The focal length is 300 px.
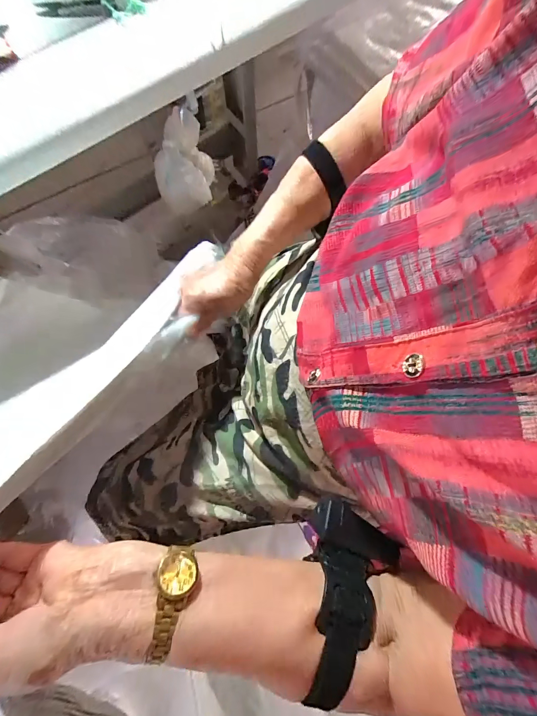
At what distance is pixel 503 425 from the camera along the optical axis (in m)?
0.142

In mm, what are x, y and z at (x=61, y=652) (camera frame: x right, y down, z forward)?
(-114, 161, 166)

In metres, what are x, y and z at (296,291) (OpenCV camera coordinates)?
(0.031, -0.073, 0.330)

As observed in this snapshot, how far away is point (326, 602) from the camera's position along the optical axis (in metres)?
0.206

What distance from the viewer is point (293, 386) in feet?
0.981

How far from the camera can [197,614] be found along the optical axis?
187mm

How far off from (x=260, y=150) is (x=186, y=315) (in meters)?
0.981

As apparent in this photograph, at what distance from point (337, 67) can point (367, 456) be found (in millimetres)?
653

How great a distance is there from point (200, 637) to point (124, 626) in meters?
0.045

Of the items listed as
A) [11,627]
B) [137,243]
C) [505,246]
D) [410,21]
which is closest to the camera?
[505,246]

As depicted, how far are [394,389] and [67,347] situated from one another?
0.629 metres

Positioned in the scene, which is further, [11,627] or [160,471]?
[160,471]

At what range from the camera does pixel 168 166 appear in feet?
1.671

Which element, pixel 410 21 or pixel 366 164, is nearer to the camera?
pixel 366 164

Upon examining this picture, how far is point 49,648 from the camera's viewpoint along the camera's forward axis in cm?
16.9

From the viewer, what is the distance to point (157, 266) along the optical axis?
965mm

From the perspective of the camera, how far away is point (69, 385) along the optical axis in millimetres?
474

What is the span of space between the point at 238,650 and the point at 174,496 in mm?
244

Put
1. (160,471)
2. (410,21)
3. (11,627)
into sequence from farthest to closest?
1. (410,21)
2. (160,471)
3. (11,627)

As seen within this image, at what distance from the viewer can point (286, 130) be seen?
3.438 ft

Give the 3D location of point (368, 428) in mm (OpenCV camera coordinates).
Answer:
(62, 44, 189)

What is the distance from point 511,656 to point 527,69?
0.272 m

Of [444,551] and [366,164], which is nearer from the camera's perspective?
[444,551]
